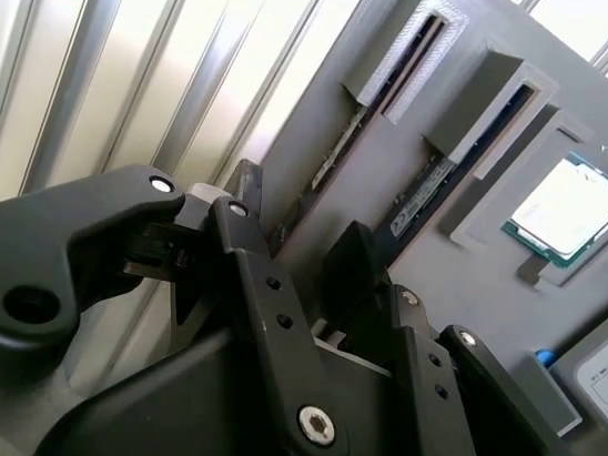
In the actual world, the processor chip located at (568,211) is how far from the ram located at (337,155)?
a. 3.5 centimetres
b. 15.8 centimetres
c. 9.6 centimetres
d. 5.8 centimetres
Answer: c
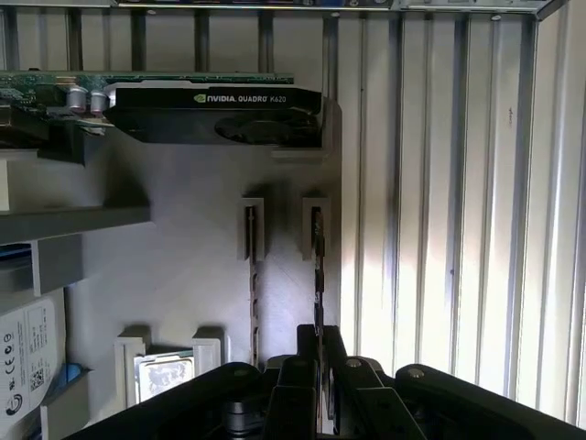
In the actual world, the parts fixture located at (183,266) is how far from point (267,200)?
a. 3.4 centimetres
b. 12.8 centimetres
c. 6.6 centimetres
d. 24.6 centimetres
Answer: c
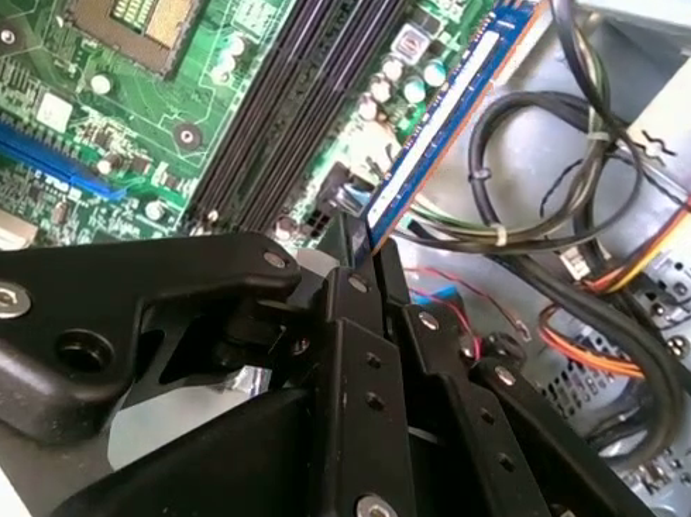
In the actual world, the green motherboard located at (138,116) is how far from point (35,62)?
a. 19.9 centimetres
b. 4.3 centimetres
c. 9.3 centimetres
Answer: b
